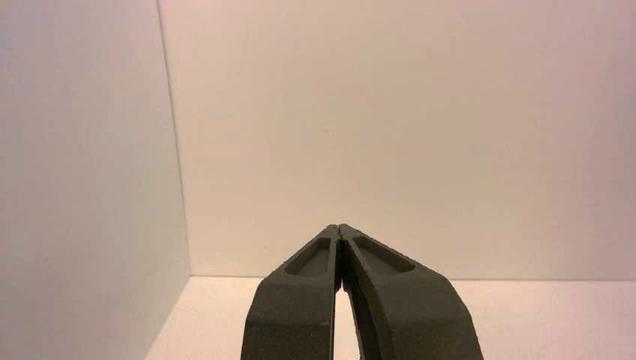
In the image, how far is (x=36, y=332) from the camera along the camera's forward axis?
0.31 metres

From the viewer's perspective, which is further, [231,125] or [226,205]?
[226,205]

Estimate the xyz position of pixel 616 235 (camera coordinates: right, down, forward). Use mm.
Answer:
(600, 107, 646)

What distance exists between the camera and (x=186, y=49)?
53.8 centimetres

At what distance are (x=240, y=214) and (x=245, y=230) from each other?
37 mm

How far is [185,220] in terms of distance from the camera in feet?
2.13

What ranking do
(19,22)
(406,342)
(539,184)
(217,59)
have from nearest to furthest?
1. (406,342)
2. (19,22)
3. (217,59)
4. (539,184)

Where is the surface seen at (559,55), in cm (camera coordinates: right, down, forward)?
(39.8, -20.8, 52.7)

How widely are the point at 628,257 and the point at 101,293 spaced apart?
950mm

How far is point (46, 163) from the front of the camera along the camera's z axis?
1.050ft

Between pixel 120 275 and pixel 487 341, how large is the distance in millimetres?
583

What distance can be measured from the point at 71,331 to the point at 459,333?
0.43m

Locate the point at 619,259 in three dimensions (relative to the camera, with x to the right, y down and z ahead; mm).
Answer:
(624, 159, 666)

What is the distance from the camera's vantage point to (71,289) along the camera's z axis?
0.35 meters

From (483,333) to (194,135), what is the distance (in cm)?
61.9

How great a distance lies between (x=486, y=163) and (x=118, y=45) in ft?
2.01

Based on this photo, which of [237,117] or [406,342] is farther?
[237,117]

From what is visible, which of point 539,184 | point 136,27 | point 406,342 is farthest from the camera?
point 539,184

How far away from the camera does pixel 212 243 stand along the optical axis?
0.67 metres

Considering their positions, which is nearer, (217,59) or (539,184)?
(217,59)

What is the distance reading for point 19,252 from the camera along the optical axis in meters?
0.29

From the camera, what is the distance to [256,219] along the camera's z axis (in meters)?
0.64

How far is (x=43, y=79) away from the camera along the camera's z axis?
1.030 ft
